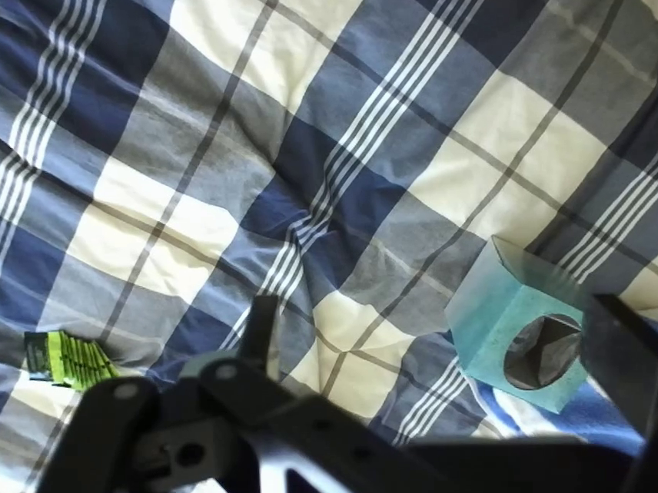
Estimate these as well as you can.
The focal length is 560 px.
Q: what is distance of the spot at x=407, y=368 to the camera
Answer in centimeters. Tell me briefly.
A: The spot at x=407, y=368 is at a depth of 74.2 centimeters.
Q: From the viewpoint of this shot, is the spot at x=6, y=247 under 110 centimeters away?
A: Yes.
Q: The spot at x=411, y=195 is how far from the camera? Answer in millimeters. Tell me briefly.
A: The camera sees the spot at x=411, y=195 at a depth of 624 millimeters.
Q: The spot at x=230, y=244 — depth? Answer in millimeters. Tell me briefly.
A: The spot at x=230, y=244 lies at roughly 643 millimeters from the camera.
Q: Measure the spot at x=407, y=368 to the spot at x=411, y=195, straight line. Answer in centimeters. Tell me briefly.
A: The distance of the spot at x=407, y=368 from the spot at x=411, y=195 is about 24.8 centimeters.
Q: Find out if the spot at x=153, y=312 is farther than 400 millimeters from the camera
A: Yes.
